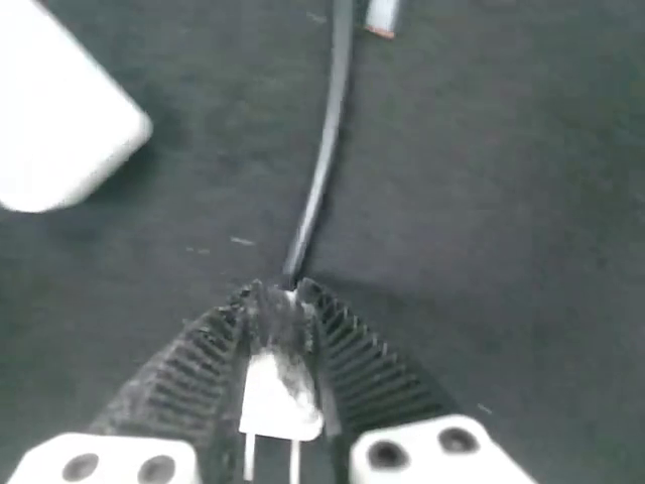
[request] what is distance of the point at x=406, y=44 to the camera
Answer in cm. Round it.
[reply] Seen from the camera, the point at x=406, y=44 lies at a depth of 11 centimetres.
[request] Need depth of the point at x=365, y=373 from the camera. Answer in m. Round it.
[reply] The point at x=365, y=373 lies at roughly 0.09 metres from the camera.
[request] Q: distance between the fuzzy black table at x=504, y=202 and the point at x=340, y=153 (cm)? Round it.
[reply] A straight line from the fuzzy black table at x=504, y=202 to the point at x=340, y=153 would be 5 centimetres long.
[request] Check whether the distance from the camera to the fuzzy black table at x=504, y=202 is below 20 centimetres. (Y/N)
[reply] Y.
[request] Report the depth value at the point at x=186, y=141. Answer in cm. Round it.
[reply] The point at x=186, y=141 is at a depth of 11 centimetres.
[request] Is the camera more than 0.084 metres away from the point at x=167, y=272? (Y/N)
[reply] Y.
